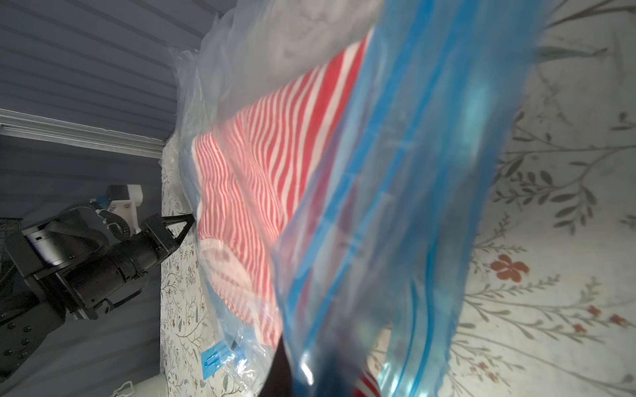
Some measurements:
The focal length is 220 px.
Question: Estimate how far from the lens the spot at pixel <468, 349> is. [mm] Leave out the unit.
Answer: 136

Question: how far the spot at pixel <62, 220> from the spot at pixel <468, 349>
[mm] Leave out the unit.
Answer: 439

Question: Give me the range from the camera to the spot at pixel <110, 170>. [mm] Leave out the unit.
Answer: 663

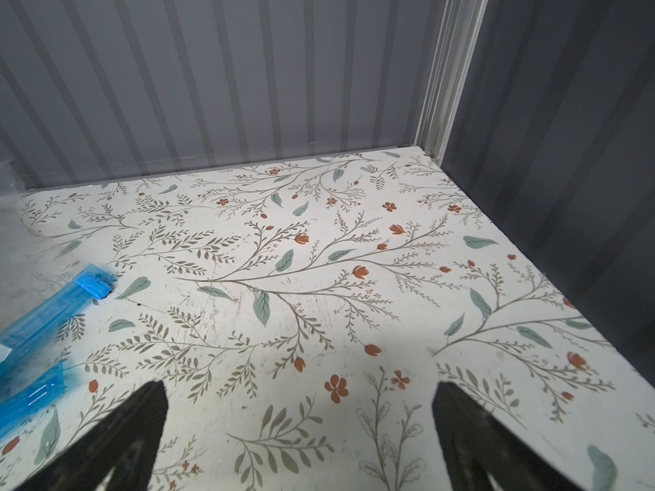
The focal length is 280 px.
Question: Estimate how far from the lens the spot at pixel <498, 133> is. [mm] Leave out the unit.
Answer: 367

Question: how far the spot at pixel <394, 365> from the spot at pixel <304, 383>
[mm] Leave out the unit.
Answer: 68

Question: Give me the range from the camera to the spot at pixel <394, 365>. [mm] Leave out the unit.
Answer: 212

